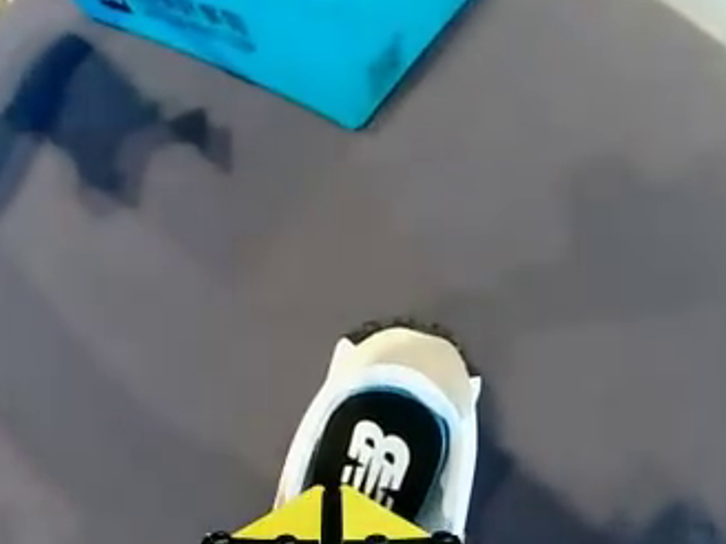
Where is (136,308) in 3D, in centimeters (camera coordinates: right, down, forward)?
(-16.8, 2.5, 31.6)

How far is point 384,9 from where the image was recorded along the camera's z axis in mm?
245

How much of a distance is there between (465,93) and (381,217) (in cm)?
12.2

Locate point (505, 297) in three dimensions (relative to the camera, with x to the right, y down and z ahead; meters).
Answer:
(0.095, 0.016, 0.298)

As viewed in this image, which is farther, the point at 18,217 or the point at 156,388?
the point at 18,217

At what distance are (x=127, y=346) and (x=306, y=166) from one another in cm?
18.7

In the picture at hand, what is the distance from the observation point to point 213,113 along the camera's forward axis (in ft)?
1.142

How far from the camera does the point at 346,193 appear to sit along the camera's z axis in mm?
323

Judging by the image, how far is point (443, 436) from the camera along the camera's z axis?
0.637 feet

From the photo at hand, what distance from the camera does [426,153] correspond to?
0.325m

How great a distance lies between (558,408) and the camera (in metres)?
0.279

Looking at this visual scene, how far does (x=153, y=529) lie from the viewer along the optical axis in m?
0.276

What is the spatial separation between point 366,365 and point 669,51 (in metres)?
0.413

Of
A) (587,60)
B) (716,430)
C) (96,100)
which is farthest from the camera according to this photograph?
(96,100)

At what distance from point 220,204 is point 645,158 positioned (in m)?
0.331

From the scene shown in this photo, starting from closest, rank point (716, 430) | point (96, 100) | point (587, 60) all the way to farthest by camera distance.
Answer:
point (716, 430), point (587, 60), point (96, 100)

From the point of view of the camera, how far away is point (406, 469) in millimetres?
202

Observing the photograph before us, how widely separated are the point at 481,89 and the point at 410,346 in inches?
9.14

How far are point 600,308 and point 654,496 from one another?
144mm

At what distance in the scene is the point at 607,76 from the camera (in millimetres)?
332

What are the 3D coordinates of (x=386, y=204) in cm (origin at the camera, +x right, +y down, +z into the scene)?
(1.6, -4.7, 31.9)

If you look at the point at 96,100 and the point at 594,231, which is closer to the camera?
the point at 594,231

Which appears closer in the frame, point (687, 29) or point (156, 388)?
point (156, 388)
